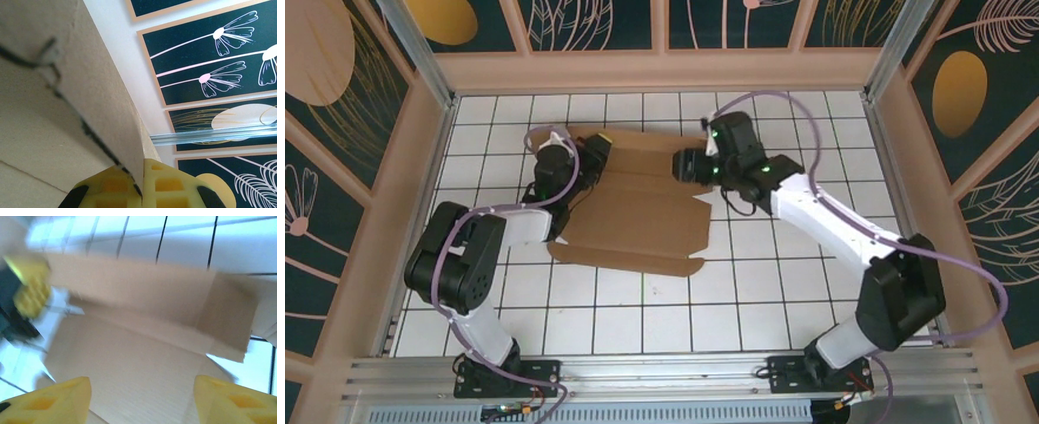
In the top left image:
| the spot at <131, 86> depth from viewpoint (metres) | 0.537 |
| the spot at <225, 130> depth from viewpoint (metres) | 0.772 |
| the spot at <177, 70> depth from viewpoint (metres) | 0.481 |
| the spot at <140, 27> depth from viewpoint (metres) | 0.374 |
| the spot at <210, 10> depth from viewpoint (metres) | 0.340 |
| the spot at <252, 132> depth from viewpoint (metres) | 0.749 |
